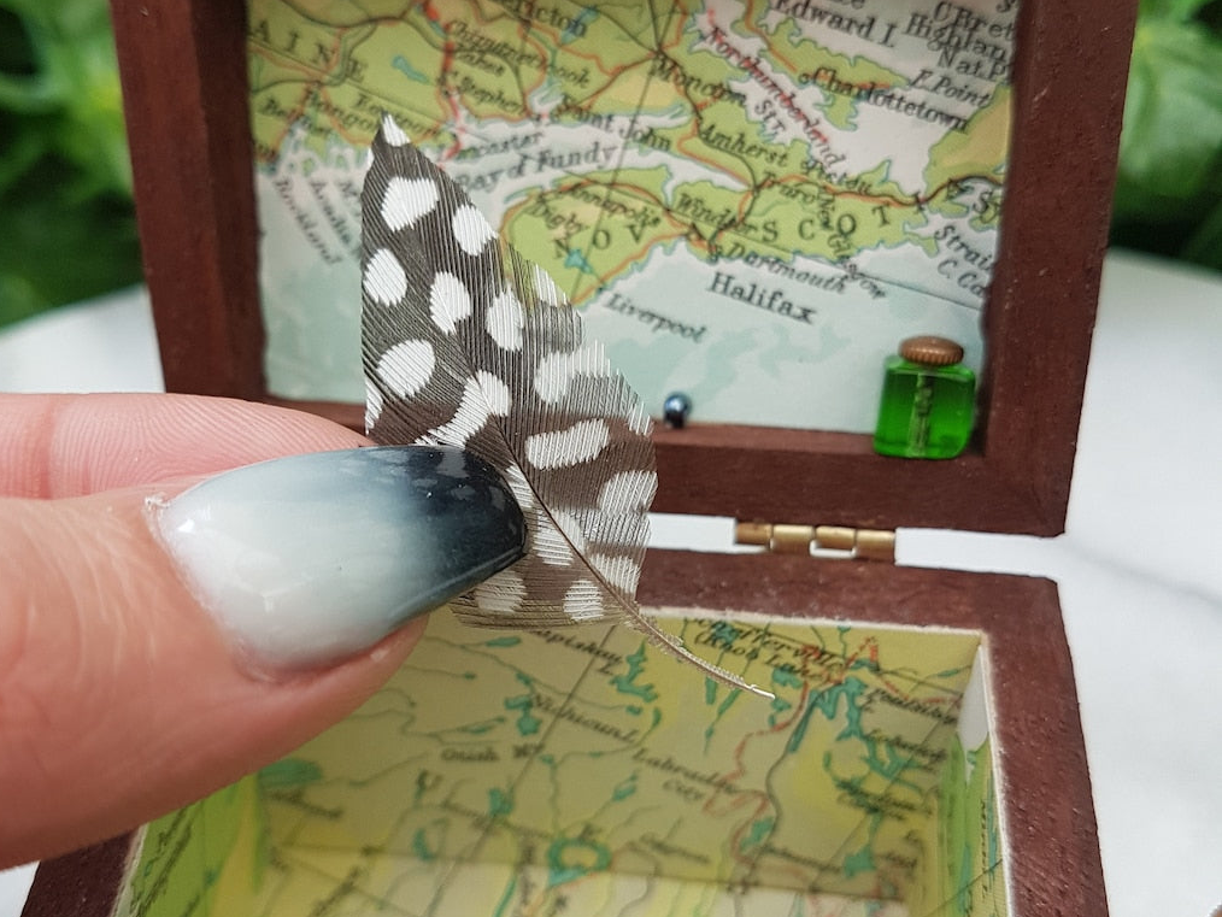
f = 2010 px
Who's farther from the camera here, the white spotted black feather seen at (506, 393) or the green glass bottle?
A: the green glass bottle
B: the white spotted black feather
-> A
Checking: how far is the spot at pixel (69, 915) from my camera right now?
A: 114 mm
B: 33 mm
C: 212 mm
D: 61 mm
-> A
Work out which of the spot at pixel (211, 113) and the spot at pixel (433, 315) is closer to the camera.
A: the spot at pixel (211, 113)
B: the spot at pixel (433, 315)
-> B
